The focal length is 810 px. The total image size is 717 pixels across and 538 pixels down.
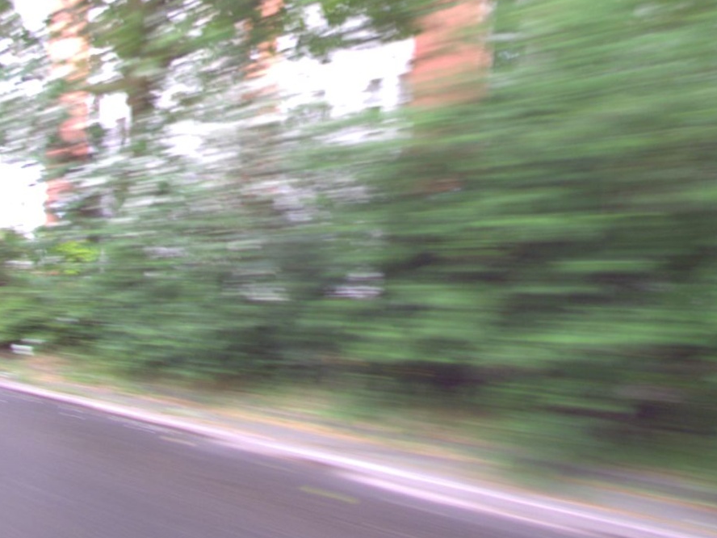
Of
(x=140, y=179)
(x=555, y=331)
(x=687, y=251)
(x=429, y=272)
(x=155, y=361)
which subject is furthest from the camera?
(x=140, y=179)

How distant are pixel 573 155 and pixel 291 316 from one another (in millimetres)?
4015

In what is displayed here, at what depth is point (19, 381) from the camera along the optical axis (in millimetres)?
9756

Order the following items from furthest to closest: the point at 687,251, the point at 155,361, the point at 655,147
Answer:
the point at 155,361
the point at 687,251
the point at 655,147

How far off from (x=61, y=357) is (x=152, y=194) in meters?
2.30

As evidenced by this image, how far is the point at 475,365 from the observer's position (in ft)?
23.7

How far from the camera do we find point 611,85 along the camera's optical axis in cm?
442

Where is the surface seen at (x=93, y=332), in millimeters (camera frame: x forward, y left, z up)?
(9365, 3015, -694)

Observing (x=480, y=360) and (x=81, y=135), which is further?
(x=81, y=135)

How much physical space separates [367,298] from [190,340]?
1.96 m

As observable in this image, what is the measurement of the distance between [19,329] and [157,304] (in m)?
2.96

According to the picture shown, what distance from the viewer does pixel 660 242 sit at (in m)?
4.31

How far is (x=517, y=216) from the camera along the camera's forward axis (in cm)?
484

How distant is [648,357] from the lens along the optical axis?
476 centimetres

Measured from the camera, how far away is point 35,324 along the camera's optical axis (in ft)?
34.5

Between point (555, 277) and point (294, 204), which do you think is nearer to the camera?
point (555, 277)

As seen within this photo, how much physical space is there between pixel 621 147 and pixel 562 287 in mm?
912

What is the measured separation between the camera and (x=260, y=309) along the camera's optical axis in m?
7.97

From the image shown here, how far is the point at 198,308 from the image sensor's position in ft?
23.3

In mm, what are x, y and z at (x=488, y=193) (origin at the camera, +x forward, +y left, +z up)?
(5645, -926, 520)

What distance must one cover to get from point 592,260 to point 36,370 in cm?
744

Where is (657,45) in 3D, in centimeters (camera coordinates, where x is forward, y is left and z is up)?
(399, -152, 110)

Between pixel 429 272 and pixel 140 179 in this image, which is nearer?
pixel 429 272
